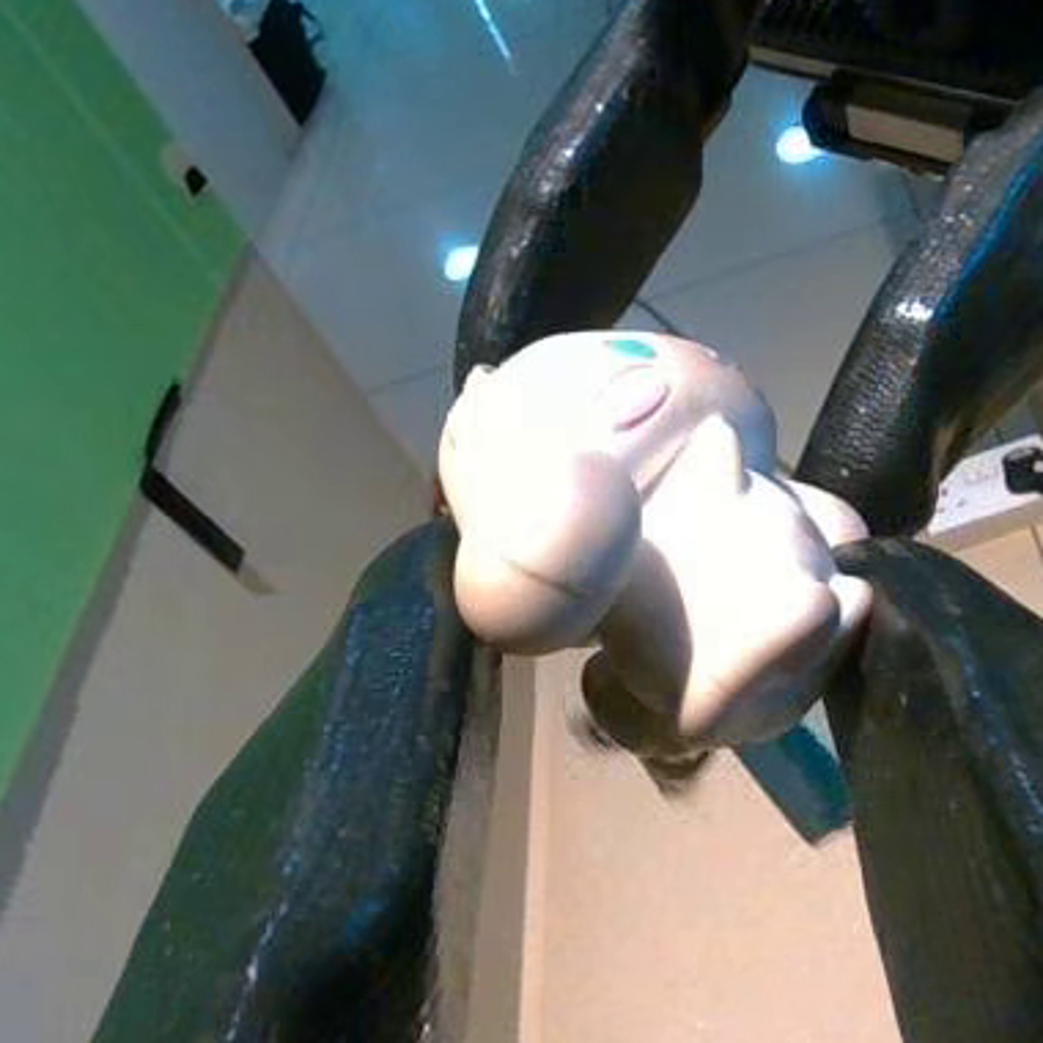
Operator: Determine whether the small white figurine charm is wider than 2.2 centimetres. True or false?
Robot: True.
